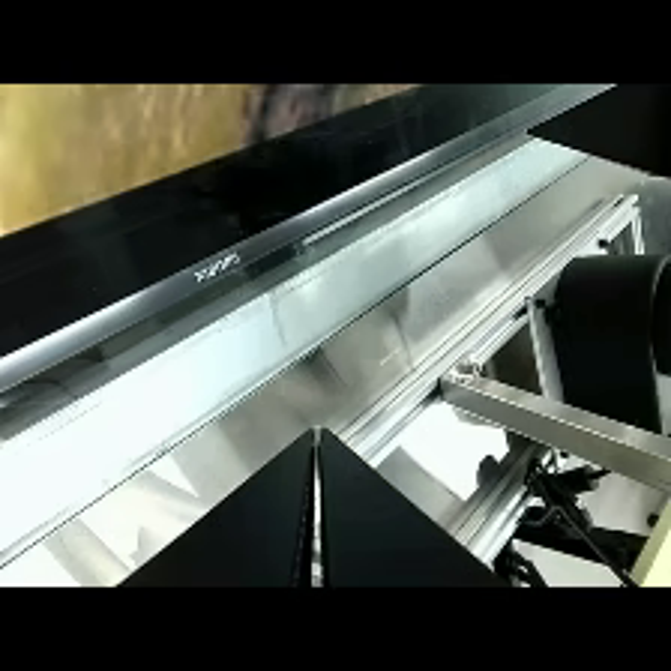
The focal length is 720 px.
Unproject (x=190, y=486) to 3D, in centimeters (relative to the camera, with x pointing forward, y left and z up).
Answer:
(32.7, 5.6, -6.4)

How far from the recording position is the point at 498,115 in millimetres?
551

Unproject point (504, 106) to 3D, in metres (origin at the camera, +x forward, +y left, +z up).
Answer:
(0.556, -0.148, 0.186)

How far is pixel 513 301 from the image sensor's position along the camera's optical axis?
52.0 cm

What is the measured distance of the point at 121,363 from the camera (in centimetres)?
31.0

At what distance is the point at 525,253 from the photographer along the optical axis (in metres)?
0.55

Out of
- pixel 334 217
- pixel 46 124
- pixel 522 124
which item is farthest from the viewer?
pixel 522 124

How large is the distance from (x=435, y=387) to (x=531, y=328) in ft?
0.41

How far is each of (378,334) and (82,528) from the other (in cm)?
20.5

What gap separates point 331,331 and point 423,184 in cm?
14.5

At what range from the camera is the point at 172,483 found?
32.0cm

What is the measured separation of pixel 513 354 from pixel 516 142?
0.548 feet

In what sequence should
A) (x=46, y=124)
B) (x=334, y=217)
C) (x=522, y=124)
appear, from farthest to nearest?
1. (x=522, y=124)
2. (x=334, y=217)
3. (x=46, y=124)

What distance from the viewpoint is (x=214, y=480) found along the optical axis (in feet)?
1.11

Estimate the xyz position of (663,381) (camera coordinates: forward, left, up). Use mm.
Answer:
(529, -258, -26)

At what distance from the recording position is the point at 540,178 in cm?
57.4

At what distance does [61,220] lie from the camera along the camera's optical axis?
29.8 cm

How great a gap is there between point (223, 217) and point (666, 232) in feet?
2.10

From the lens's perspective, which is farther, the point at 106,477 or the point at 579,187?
the point at 579,187

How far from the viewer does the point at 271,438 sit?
364 mm

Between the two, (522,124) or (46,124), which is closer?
(46,124)

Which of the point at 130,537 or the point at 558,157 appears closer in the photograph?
the point at 130,537

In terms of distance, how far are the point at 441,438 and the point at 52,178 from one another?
0.29m
